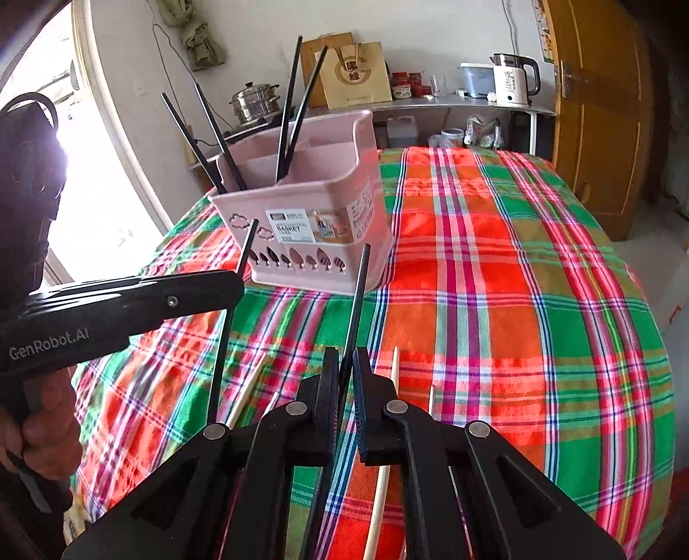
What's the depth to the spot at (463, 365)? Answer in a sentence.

The z-distance from the camera to the spot at (463, 365) is 166 mm.

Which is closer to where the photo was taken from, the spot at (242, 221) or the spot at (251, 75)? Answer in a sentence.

Checking the spot at (242, 221) against the spot at (251, 75), the one with less depth is the spot at (242, 221).

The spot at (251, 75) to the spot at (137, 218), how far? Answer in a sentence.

As the crow flies, the spot at (251, 75) to the spot at (137, 218) is 1096 mm.

